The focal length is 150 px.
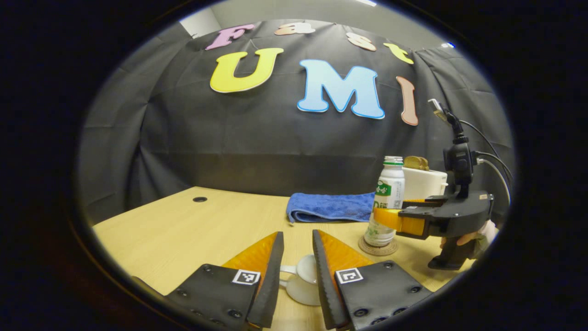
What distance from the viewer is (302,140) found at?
0.546 m

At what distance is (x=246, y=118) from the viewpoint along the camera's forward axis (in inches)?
21.20

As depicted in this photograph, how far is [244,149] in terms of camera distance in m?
0.550

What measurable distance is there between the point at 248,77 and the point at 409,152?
841 mm

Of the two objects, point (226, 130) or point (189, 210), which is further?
point (226, 130)

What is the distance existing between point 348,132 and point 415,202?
41.7 cm

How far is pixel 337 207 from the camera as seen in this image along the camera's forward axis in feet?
1.291

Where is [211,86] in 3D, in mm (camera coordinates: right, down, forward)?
(-383, -422, 492)

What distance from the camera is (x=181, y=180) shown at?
1.866 ft

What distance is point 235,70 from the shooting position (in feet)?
1.646

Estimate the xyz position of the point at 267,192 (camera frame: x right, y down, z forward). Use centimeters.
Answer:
(-11.0, 11.7, 58.2)

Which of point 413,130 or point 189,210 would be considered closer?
point 189,210

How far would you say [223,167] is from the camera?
56.3cm

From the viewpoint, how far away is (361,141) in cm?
54.0

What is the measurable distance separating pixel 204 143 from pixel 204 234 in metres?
0.449

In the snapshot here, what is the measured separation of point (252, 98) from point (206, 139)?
27.8 cm

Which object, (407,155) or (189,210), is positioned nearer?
(189,210)
